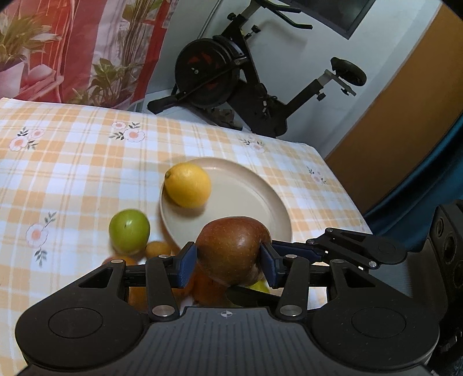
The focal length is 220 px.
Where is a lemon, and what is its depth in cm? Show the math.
Location: (188, 185)
Edges: (163, 185), (211, 185)
Size in the image = 211 − 163 = 48 px
Actual size ≈ 5.9 cm
Depth = focal length × actual size ÷ size in the image = 220 × 5.9 ÷ 48 = 27.0 cm
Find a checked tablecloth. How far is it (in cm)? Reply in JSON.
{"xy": [72, 162], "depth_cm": 25.1}
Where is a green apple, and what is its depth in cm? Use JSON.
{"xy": [129, 231], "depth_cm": 19.6}
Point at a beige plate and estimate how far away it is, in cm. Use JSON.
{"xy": [255, 202], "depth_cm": 34.8}
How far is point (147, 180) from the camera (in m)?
0.292
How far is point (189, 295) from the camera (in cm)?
21.6
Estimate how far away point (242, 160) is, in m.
0.421
